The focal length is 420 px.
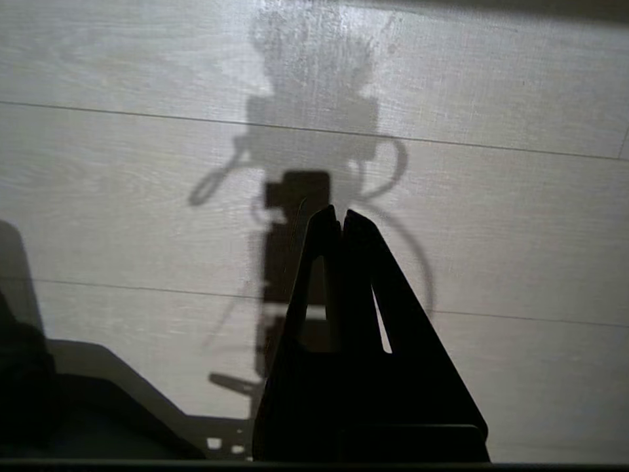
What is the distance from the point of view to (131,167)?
0.432m

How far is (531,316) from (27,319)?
23.55 inches

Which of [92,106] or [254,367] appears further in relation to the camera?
[254,367]

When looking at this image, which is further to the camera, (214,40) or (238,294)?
(238,294)

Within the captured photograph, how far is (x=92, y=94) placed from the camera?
0.406 metres

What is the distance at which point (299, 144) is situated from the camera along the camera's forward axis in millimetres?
429

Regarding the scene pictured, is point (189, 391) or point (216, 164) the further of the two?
point (189, 391)

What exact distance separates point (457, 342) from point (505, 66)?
0.312m

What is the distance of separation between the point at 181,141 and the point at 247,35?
0.121 metres

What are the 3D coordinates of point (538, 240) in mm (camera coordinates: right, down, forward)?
(248, 5, 473)

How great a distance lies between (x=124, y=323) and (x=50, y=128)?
9.00 inches

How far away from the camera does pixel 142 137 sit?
422 mm

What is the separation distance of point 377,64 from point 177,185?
234 millimetres

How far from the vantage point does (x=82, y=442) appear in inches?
18.17

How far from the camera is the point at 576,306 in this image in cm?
50.4

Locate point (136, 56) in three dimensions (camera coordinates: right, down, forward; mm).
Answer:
(-169, -170, 395)

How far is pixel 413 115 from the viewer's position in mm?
422

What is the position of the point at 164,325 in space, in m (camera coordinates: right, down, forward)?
(-0.179, 0.106, 0.498)

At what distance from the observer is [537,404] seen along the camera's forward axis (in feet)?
1.814

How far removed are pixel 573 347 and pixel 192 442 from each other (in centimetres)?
50.8

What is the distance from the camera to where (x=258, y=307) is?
1.614 feet
